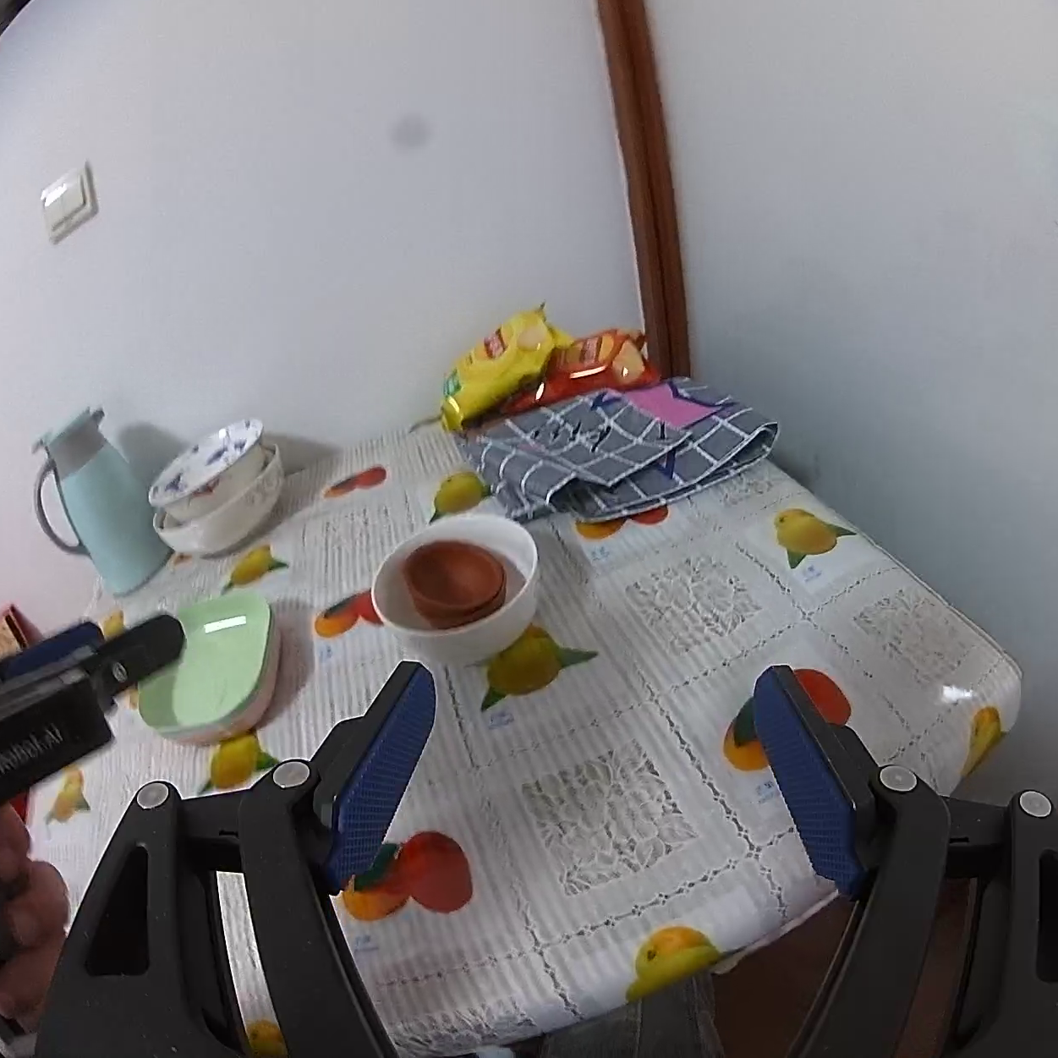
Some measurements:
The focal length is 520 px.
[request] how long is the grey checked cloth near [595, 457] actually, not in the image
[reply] 27.0 cm.
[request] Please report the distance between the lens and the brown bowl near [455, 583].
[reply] 36.5 cm.
